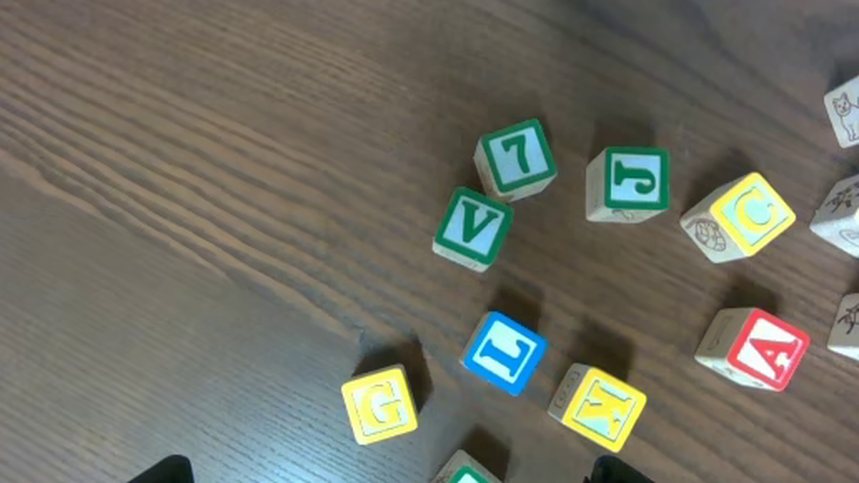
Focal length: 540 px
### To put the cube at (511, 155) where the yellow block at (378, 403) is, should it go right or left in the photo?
left

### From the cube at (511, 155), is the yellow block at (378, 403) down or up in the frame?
down

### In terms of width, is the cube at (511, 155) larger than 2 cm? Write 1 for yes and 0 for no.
1

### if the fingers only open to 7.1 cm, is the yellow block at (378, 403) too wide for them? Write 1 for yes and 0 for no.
0

